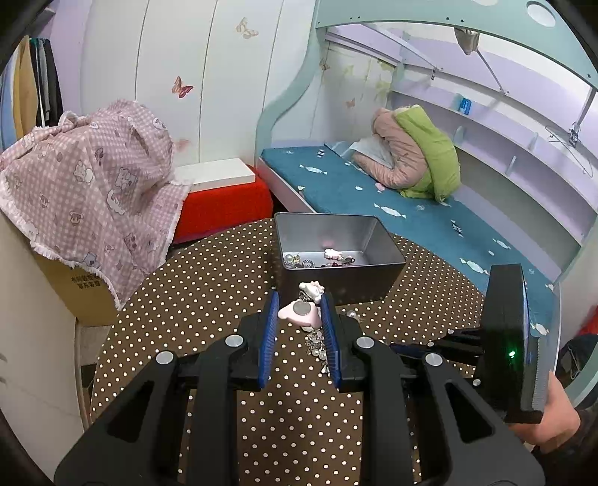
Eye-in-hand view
The depth of pixel (122, 303) is 24.1 inches.
As for pixel (224, 56) and pixel (207, 145), the farther away is pixel (207, 145).
From the viewpoint of this photo, pixel (462, 227) is 43.4 inches away.
The estimated depth of pixel (392, 55) from the camera is 51.6 inches.
The camera is separated from pixel (152, 280) by 9.6 inches.
The real-world distance between pixel (462, 227) and pixel (152, 280) is approximately 56.5 inches.
The camera sees pixel (217, 299) at a depth of 9.7 inches.
